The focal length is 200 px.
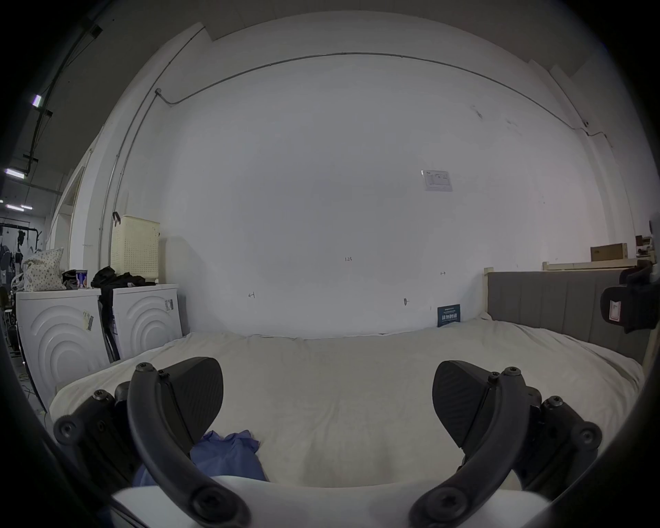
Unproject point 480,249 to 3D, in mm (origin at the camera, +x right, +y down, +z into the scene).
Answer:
(1058, -113, 1114)

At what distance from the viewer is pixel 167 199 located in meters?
1.330

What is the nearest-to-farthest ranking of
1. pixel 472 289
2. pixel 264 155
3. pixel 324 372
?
pixel 324 372
pixel 472 289
pixel 264 155

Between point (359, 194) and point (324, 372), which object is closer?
point (324, 372)

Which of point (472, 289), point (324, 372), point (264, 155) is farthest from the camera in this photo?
point (264, 155)

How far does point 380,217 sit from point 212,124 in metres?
1.771

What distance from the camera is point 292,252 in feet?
3.979

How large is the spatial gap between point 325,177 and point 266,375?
116.9 centimetres

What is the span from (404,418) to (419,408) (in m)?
0.057

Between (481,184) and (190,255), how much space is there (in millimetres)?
2323

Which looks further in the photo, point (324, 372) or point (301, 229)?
point (301, 229)

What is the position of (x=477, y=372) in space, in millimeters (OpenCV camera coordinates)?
(59, 43, 56)

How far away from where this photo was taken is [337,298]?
1.176 m

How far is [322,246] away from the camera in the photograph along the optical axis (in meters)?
1.200

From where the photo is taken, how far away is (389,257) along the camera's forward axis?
1.166 metres

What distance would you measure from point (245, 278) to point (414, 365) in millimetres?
1106

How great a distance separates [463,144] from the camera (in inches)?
45.10

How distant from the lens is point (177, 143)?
1.354m

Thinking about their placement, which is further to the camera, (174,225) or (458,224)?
(174,225)

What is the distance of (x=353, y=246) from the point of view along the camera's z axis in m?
1.186

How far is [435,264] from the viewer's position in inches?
44.90

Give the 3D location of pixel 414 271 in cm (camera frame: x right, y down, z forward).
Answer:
(52.4, 3.7, 115.0)

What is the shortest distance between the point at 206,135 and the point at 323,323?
194.2 cm
